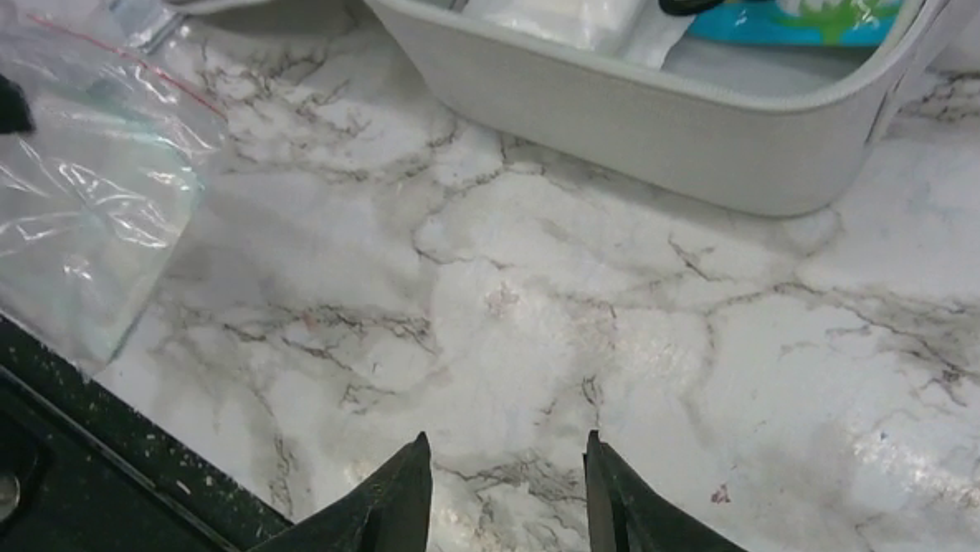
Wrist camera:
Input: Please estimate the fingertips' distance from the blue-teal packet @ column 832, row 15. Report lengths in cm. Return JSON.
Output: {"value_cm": 23}
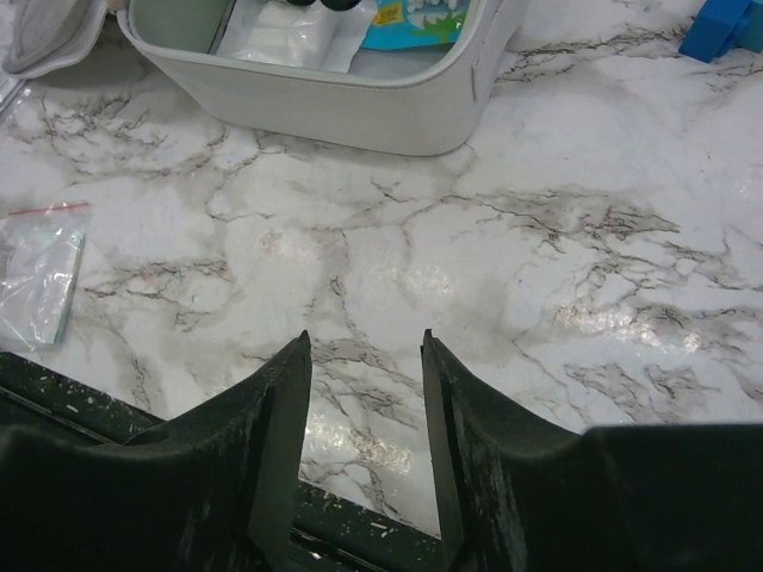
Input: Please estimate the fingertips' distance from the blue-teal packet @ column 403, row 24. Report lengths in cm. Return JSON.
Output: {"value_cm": 25}
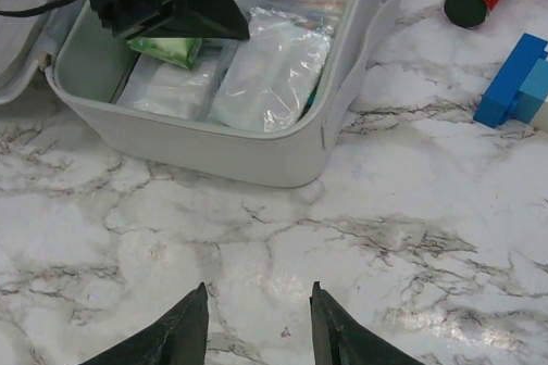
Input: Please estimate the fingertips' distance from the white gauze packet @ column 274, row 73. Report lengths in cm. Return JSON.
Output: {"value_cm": 23}
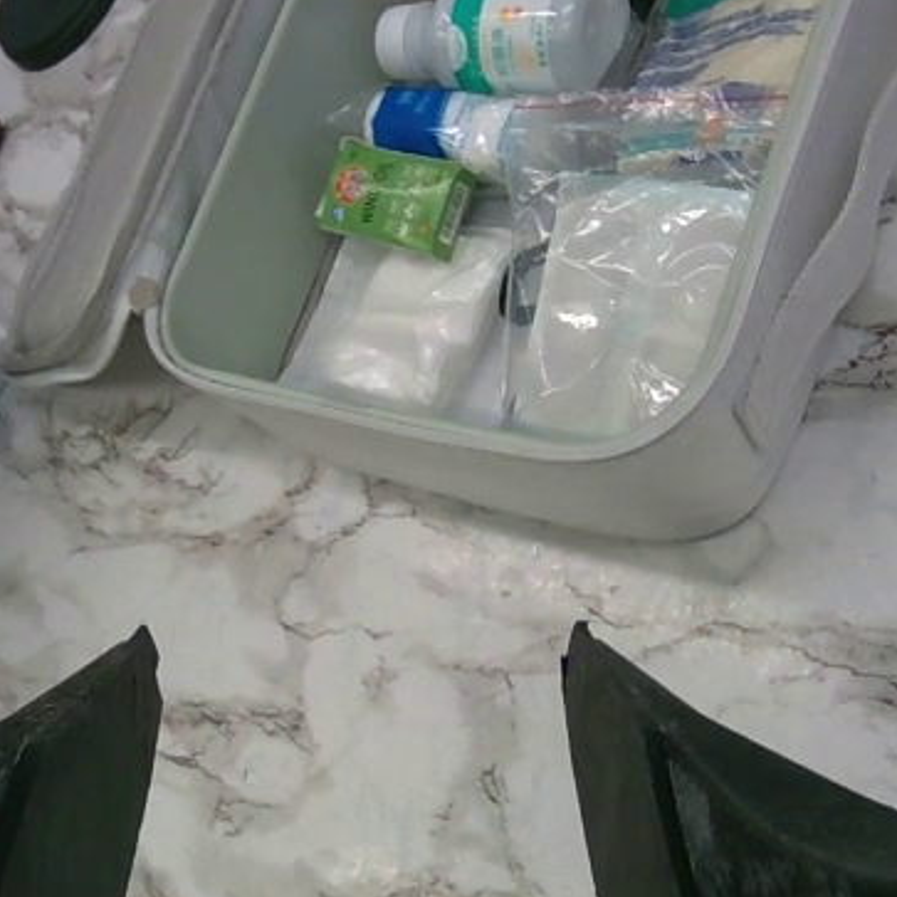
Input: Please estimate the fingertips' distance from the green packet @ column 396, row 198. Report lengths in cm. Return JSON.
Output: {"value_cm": 27}
